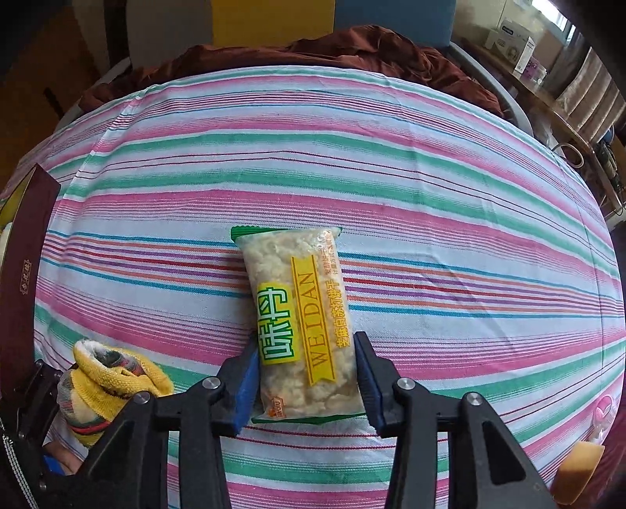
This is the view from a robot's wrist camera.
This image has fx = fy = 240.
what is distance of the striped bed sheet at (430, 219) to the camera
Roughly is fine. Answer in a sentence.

It's about 149 mm away.

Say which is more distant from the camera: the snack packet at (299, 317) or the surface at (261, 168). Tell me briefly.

Probably the surface at (261, 168).

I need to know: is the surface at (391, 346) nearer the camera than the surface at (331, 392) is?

no

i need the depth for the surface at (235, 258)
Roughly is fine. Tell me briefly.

Maybe 135 mm.

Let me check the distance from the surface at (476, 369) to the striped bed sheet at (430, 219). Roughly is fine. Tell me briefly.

Roughly 106 mm in a straight line.

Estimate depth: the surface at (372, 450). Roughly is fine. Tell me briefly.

Somewhere near 101 mm.

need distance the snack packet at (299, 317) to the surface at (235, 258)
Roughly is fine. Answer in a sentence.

I get 56 mm.

